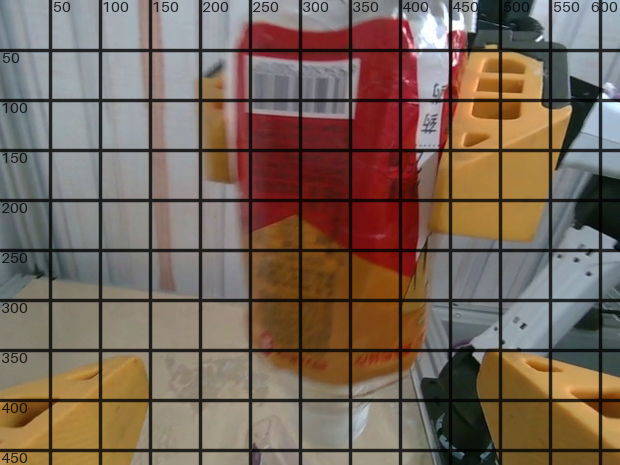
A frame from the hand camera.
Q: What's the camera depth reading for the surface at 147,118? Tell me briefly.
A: Around 64.2 centimetres.
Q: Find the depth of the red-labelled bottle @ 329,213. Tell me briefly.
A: Approximately 8.1 centimetres.
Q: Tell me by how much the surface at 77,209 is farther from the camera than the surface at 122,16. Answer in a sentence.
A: The surface at 77,209 is 15.1 centimetres farther back.
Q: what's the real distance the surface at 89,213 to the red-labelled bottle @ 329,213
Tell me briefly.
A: Best guess: 77.3 centimetres.
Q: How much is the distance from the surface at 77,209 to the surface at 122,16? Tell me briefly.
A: Looks like 36.2 centimetres.
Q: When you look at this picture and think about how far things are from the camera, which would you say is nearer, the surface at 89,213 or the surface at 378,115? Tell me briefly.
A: The surface at 378,115, I think.
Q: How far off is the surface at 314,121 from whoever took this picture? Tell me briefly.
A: Depth: 7.5 centimetres.
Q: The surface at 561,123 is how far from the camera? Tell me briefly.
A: Depth: 8.3 centimetres.
